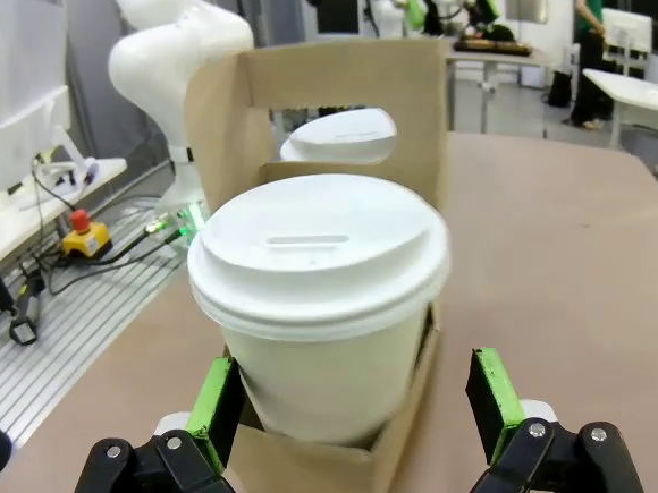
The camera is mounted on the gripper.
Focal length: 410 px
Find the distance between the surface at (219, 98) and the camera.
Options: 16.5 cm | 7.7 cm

16.5 cm

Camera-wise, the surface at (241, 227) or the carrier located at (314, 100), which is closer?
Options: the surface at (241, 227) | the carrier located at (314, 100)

the surface at (241, 227)

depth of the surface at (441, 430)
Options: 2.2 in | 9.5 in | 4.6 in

9.5 in

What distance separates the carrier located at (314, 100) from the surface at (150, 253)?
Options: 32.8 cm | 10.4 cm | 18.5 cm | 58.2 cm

58.2 cm

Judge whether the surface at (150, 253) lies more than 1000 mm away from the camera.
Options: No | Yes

No

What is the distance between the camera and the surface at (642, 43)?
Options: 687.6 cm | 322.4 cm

322.4 cm

